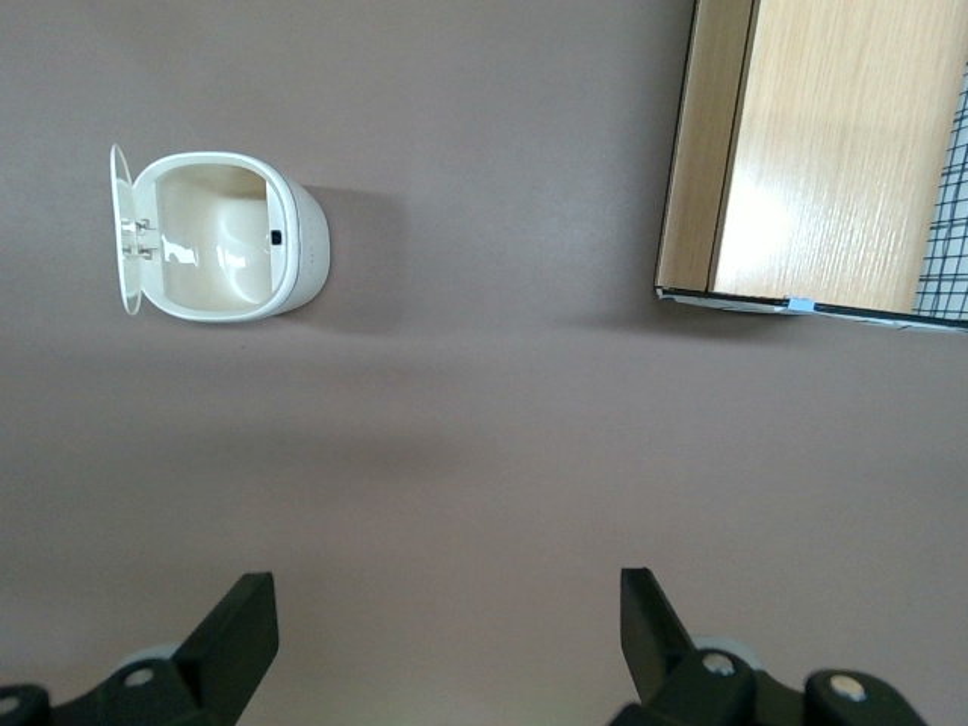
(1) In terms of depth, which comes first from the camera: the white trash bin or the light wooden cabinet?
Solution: the light wooden cabinet
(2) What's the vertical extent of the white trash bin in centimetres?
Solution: approximately 14.6 cm
